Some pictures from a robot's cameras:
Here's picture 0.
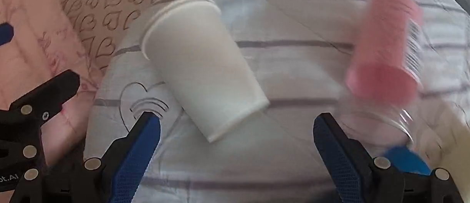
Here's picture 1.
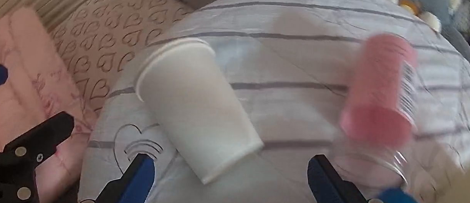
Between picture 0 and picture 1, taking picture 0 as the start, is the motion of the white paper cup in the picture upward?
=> no
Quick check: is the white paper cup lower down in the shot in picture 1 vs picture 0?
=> yes
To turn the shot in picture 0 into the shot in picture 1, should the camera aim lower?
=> no
